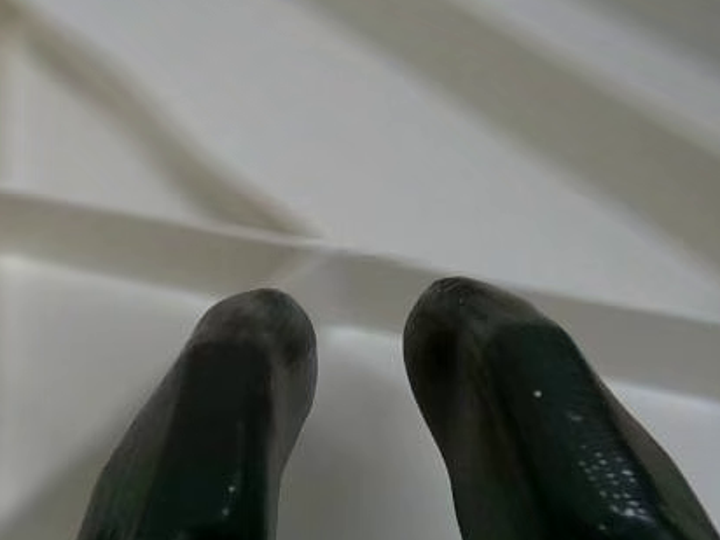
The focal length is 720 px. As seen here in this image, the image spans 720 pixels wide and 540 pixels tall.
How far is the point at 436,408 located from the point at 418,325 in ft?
0.036

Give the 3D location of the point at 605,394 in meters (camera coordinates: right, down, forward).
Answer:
(0.024, 0.012, 0.070)

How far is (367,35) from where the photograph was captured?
0.189m

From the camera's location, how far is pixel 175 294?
141mm

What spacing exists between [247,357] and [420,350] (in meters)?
0.030

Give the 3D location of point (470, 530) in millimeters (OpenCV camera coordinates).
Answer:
(12, 29, 78)

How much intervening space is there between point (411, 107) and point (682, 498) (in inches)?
5.17

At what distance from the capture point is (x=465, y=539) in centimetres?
8.2

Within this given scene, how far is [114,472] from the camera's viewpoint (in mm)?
65

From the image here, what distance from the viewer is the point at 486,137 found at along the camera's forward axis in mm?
175

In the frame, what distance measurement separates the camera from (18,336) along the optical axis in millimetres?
138

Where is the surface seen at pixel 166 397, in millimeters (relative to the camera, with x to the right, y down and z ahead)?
(-19, 13, 69)

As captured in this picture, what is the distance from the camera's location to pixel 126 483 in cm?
6.2

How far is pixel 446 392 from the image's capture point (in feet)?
0.282

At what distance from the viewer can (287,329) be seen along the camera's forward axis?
8.2 centimetres
